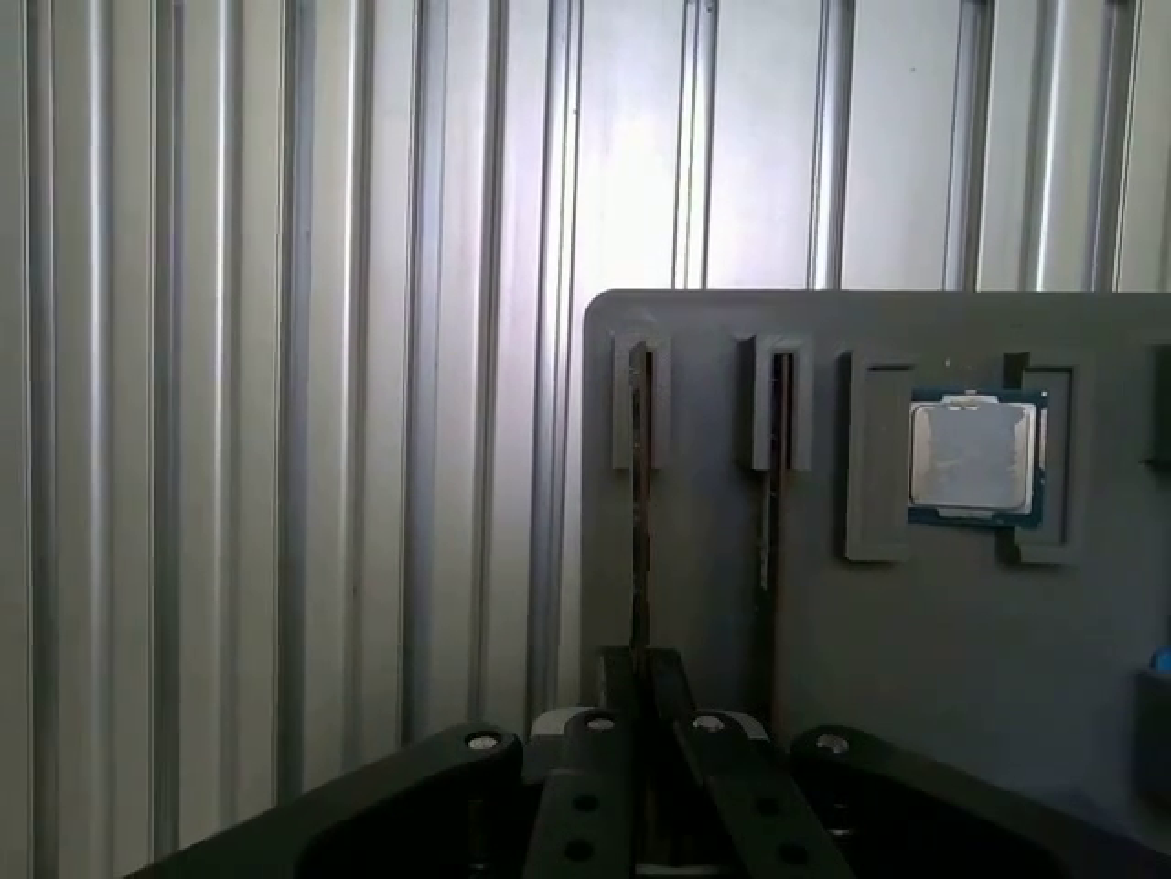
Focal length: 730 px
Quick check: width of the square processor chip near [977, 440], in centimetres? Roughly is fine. Roughly 3 centimetres.
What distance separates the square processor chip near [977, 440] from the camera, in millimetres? Maybe 194 millimetres.
